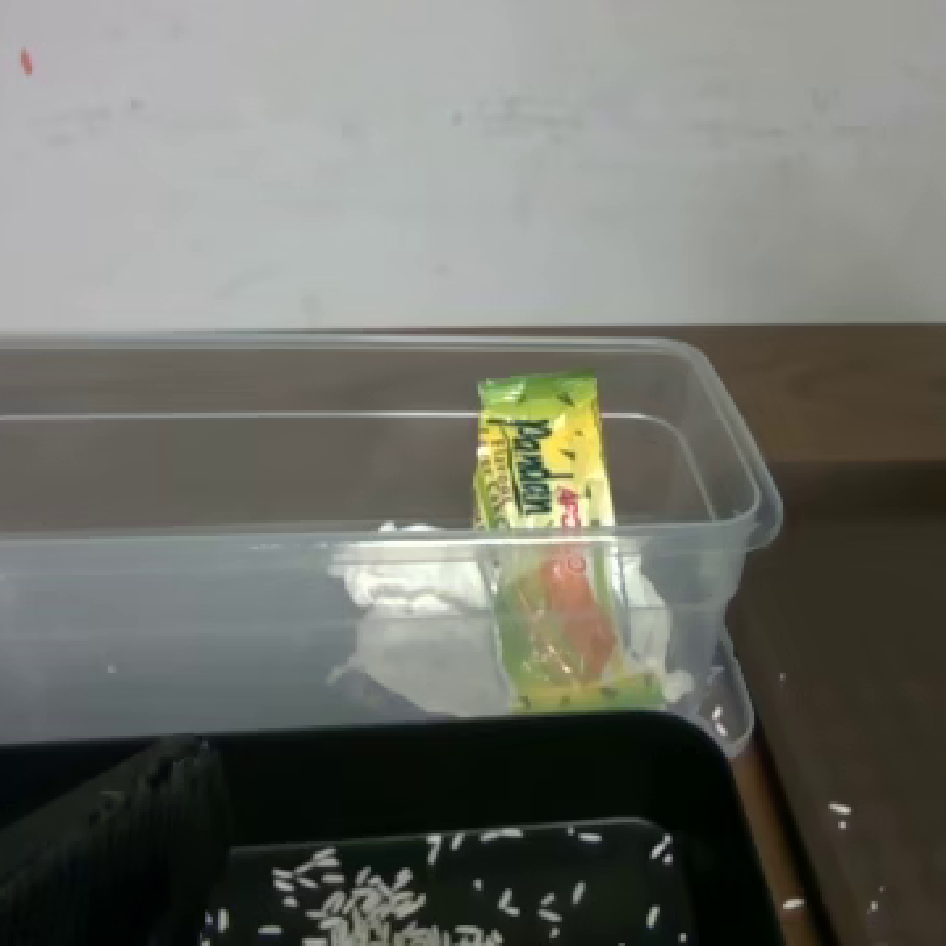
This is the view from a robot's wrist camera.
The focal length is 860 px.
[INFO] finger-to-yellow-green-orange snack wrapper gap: 22.3 centimeters
